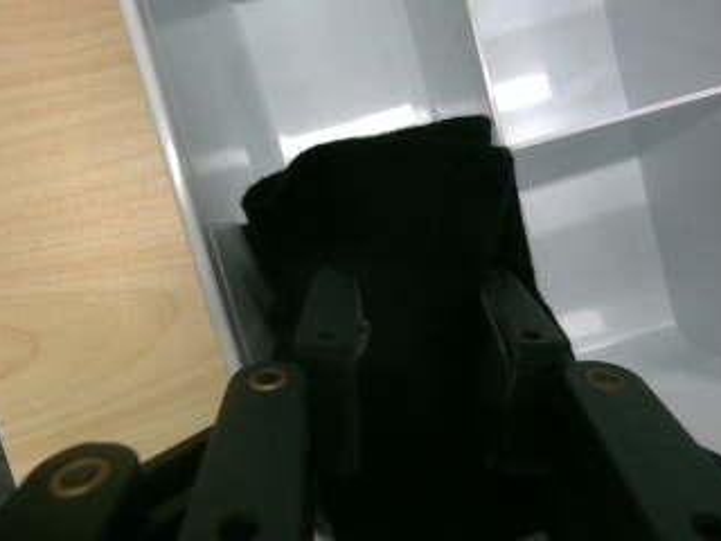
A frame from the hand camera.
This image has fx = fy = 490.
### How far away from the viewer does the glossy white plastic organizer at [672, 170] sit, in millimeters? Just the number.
143

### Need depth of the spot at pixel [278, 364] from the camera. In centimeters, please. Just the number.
7.4

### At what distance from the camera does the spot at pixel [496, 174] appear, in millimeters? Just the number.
85

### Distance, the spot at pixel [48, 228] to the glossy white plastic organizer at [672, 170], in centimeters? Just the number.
19.4

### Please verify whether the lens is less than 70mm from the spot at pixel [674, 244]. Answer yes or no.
no

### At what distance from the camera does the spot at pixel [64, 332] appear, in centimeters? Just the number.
16.2

